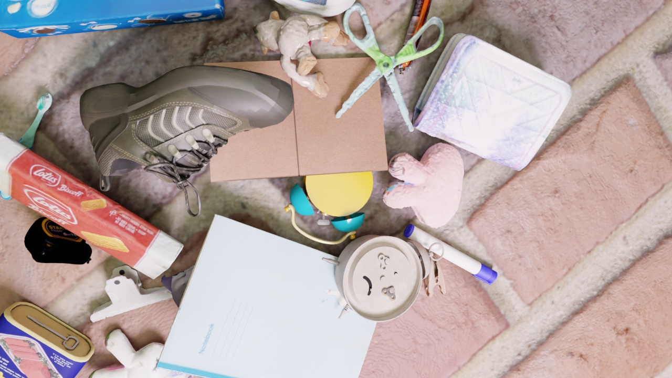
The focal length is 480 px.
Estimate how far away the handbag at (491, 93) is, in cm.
60.1
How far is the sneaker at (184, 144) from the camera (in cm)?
50.7
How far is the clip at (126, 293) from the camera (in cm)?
58.6
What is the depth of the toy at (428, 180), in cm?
60.4
